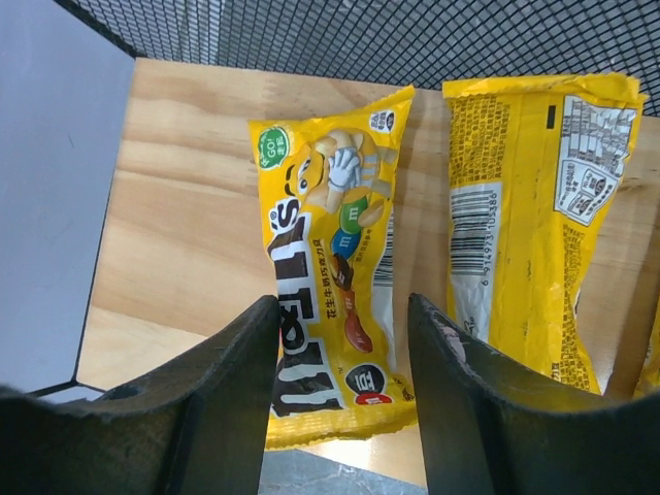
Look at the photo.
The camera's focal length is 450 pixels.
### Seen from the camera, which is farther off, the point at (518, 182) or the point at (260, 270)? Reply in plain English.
Measured from the camera, the farther of the point at (518, 182) and the point at (260, 270) is the point at (260, 270).

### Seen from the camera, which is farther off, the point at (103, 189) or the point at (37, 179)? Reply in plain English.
Measured from the camera, the farther of the point at (103, 189) and the point at (37, 179) is the point at (103, 189).

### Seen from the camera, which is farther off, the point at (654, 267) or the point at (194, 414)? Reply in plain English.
Measured from the camera, the farther of the point at (654, 267) and the point at (194, 414) is the point at (654, 267).

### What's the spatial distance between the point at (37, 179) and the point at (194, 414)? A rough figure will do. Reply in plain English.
The estimated distance from the point at (194, 414) to the point at (37, 179) is 0.34 m.

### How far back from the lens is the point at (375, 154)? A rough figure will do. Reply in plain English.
The photo places the point at (375, 154) at a depth of 0.15 m.

